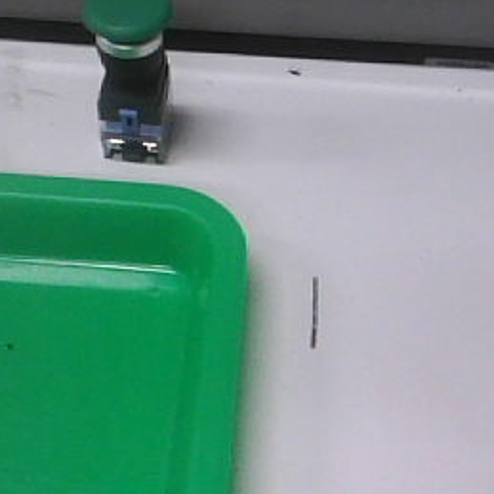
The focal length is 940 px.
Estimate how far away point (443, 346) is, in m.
0.392
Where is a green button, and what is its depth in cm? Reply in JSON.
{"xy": [126, 12], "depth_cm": 39.6}
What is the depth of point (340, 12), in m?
0.482
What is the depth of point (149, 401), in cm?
36.8
